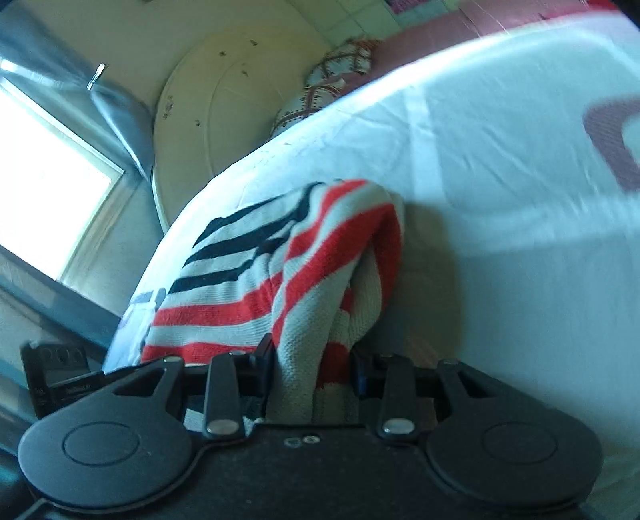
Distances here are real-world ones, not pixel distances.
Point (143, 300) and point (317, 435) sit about 57 cm from each other.
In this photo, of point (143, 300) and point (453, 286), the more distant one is point (143, 300).
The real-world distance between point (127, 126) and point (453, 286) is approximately 108 cm.
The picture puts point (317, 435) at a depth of 6 cm.
